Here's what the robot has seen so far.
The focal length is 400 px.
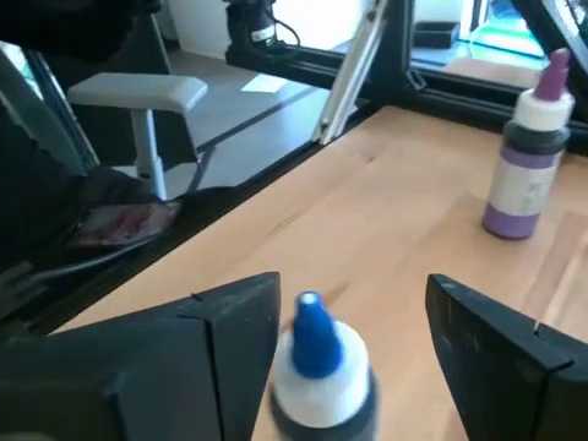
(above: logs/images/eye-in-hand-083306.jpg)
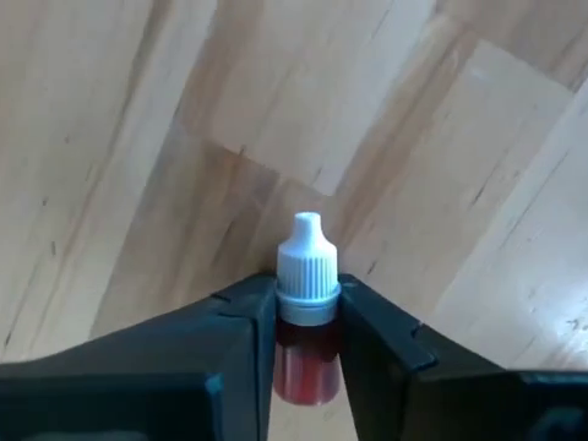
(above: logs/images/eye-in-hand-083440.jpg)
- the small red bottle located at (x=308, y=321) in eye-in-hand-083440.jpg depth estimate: 0.09 m.
